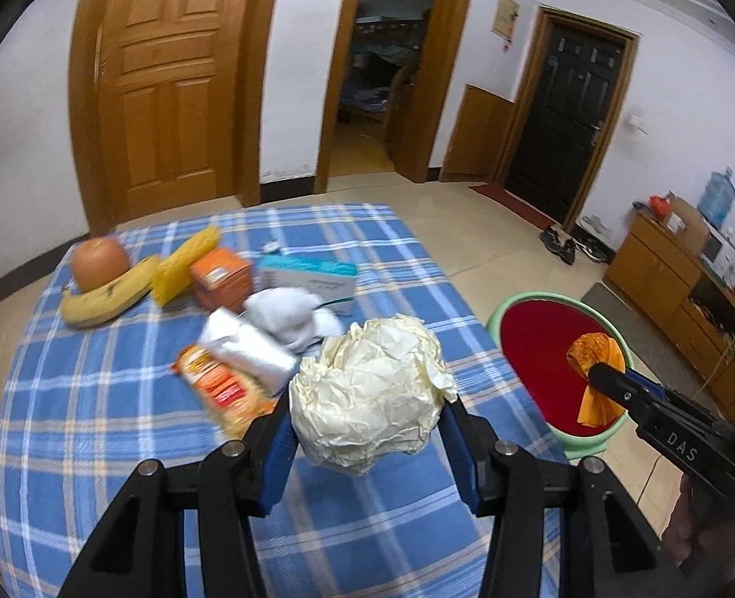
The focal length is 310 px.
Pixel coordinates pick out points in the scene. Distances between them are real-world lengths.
the spot at (x=469, y=103) / the spot at (x=517, y=209) distance = 0.98 metres
the spot at (x=517, y=209) depth (from camera) = 2.33 metres
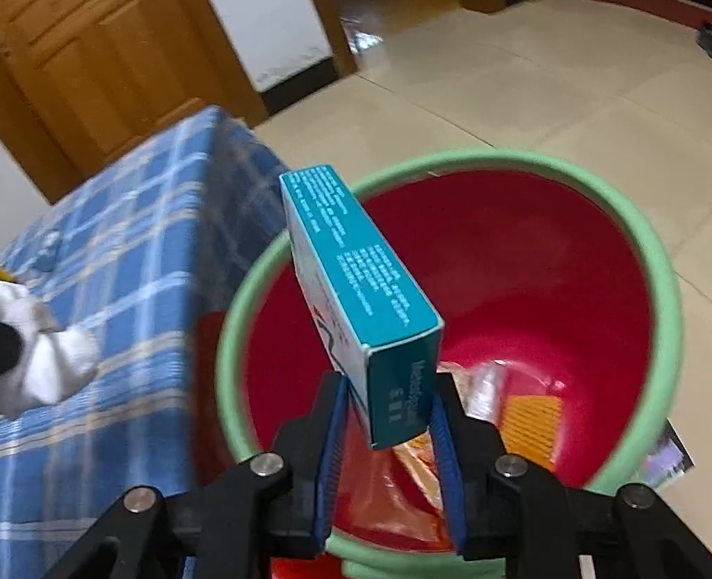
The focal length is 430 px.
the spot at (x=112, y=536) / the spot at (x=366, y=7) distance = 3.00 metres
the spot at (x=199, y=364) depth (from camera) = 0.23 metres
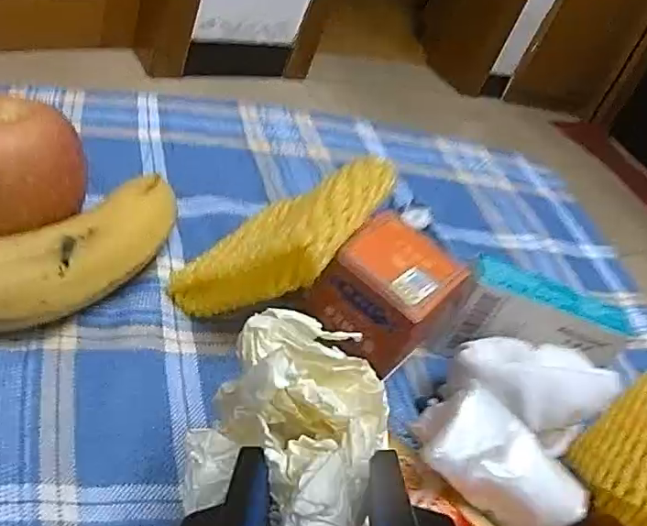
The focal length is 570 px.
the spot at (x=603, y=139) / the spot at (x=247, y=135) distance = 2.87 metres
the spot at (x=233, y=136) depth (from camera) = 0.34 metres
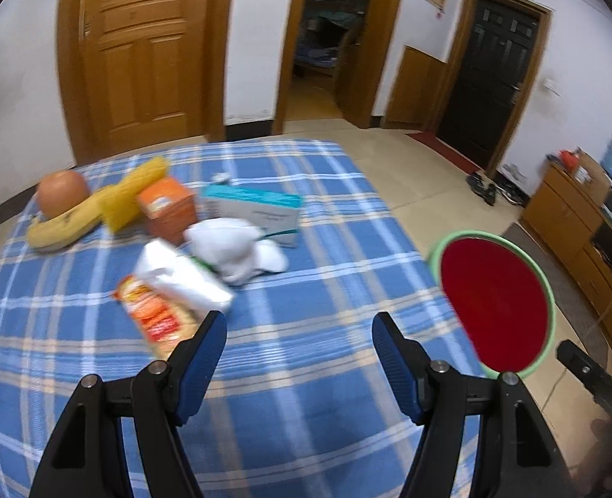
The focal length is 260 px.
the spot at (x=308, y=308) / the spot at (x=188, y=440) distance = 0.14 metres
the spot at (x=239, y=46) depth (from camera) = 1.11 metres
